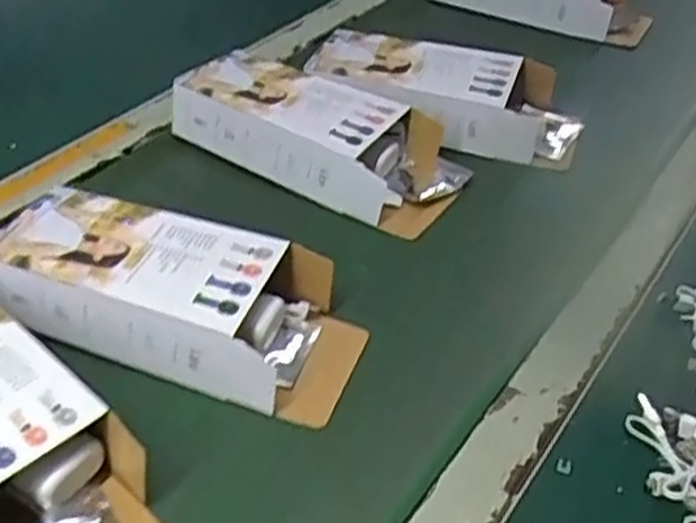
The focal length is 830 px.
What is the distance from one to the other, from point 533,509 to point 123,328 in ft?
0.896

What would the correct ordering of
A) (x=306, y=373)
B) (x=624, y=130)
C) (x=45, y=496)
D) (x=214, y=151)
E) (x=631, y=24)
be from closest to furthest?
(x=45, y=496)
(x=306, y=373)
(x=214, y=151)
(x=631, y=24)
(x=624, y=130)

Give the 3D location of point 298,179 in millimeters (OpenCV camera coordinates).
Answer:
(-42, -69, 699)

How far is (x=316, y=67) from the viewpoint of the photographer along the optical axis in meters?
0.783

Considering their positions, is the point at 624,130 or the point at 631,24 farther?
the point at 624,130

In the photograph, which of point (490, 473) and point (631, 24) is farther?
point (631, 24)

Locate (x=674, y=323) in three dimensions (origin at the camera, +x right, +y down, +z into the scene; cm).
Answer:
(21.6, 4.1, 56.4)

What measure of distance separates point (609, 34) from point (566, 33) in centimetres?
4.8

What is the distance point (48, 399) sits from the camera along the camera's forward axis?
45.9cm

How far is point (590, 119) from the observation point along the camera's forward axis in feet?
3.647

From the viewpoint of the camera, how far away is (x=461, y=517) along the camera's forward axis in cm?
46.7

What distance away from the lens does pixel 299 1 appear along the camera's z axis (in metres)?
1.212

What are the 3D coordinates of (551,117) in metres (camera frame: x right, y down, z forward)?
(0.190, -0.135, 0.787)

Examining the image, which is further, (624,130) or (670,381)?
(624,130)

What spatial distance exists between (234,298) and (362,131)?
22.5 cm

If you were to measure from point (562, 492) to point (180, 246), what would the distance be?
11.38 inches

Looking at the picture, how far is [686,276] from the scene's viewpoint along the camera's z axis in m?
0.614

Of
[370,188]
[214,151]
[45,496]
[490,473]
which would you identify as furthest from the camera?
[214,151]

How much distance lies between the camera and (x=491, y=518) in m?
0.471

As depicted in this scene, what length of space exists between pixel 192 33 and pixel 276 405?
1.867 ft

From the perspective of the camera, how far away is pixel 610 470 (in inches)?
19.45

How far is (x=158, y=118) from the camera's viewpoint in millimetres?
766

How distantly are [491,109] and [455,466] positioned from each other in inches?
13.88
